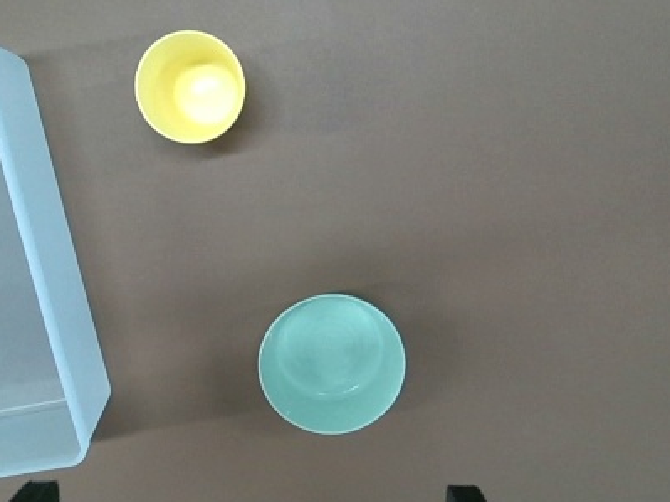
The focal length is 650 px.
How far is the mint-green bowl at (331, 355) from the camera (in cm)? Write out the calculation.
Actual size ≈ 12.4 cm
Opposite edges: (259, 364), (405, 364)
Size in pixels = 405 − 259 = 146 px
Distance = focal length × actual size / size in pixels = 650 × 12.4 / 146 = 55.2 cm
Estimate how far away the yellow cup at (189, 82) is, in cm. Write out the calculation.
Actual size ≈ 8.7 cm
Opposite edges: (189, 31), (189, 143)
Size in pixels = 143 − 31 = 112 px
Distance = focal length × actual size / size in pixels = 650 × 8.7 / 112 = 50.5 cm
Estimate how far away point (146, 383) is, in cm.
57.9
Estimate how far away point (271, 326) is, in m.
0.566
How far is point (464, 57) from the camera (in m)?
0.527
